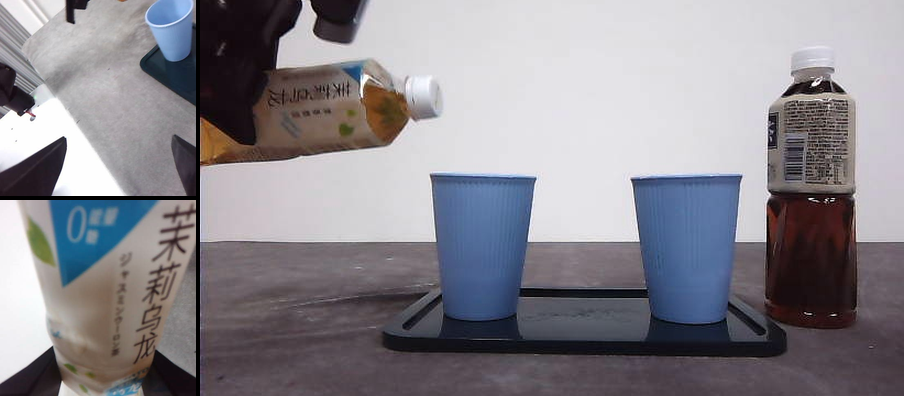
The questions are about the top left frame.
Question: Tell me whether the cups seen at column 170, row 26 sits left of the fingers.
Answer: No.

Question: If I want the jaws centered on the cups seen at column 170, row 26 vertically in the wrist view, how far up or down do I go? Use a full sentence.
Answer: In the wrist view, the vertical jog that puts the tool tip in line with the cups seen at column 170, row 26 is 7.1 cm up.

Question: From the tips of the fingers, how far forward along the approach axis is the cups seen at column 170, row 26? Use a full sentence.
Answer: The along-axis distance from the fingertips to the cups seen at column 170, row 26 works out to 22.7 cm.

